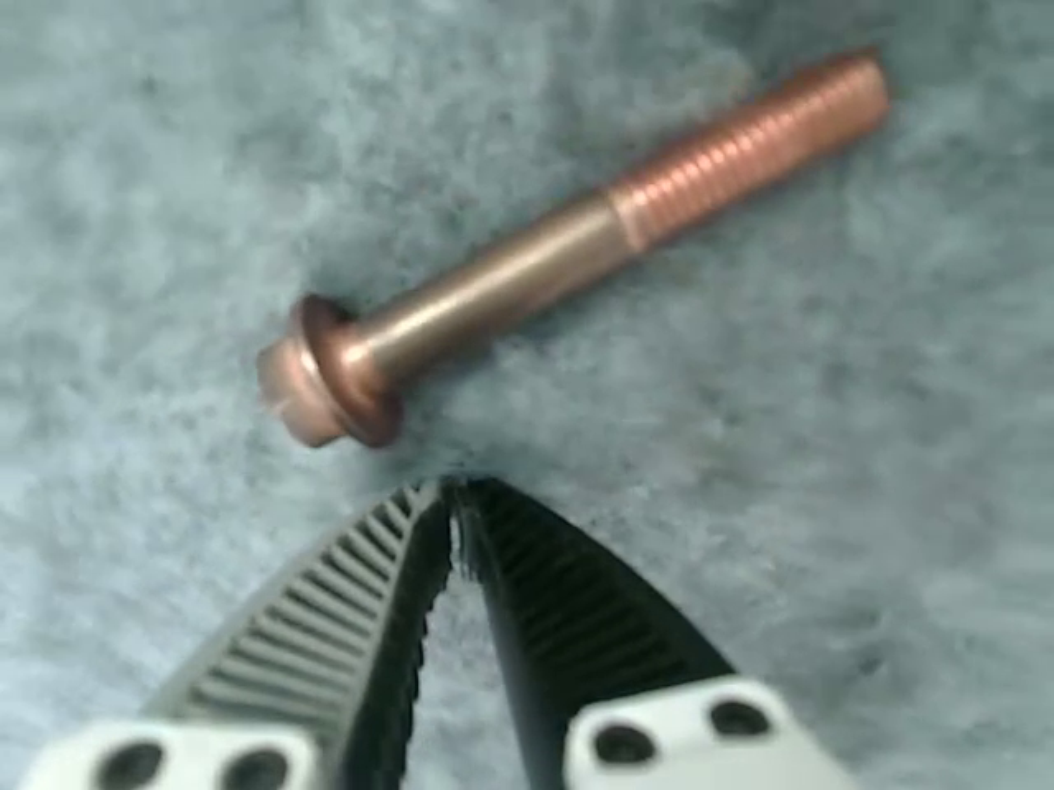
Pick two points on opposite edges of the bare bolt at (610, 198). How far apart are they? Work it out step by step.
Actual span ≈ 7.9 cm
Endpoints: (279, 412), (820, 64)
Apparent span = sqrt((820 - 279)^2 + (412 - 64)^2) = 643 px
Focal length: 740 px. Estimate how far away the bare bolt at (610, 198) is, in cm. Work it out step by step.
Depth = focal length * actual span / apparent span = 740 * 7.9 / 643 = 9.1 cm
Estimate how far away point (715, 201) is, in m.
0.092
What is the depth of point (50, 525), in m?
0.127
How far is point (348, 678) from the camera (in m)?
0.082
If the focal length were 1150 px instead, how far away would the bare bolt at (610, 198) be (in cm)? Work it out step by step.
Depth = focal length * actual span / apparent span = 1150 * 7.9 / 643 = 14.1 cm
